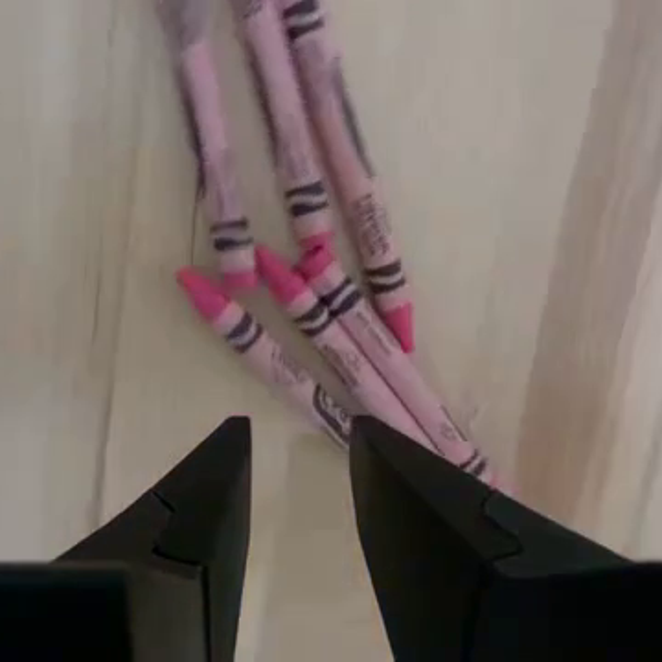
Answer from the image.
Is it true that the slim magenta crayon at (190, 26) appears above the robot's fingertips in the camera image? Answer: Yes.
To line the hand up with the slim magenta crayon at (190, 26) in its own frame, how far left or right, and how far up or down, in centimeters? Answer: left 2.3, up 7.3
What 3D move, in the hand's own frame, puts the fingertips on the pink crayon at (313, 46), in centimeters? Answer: right 0.3, up 6.9, forward 4.7
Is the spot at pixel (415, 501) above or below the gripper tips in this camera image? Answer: Below.
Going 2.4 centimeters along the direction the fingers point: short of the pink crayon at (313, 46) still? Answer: Yes.
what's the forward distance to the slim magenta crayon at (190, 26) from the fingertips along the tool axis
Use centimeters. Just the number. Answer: 4.5
